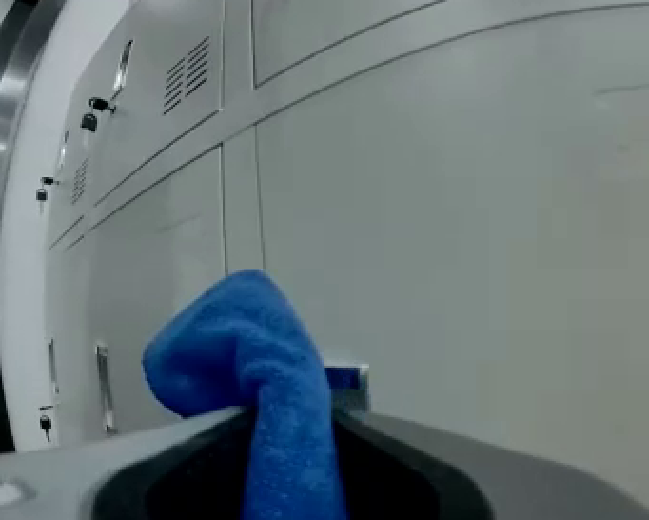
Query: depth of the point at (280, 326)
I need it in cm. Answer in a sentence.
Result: Relative to the camera, the point at (280, 326) sits at a depth of 10.6 centimeters.
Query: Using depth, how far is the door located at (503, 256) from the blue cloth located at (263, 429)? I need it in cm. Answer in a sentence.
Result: A string stretched from the door located at (503, 256) to the blue cloth located at (263, 429) would measure 11.3 centimeters.
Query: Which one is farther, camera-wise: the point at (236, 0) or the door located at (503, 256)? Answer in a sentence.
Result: Of the point at (236, 0) and the door located at (503, 256), the one sitting further away is the point at (236, 0).
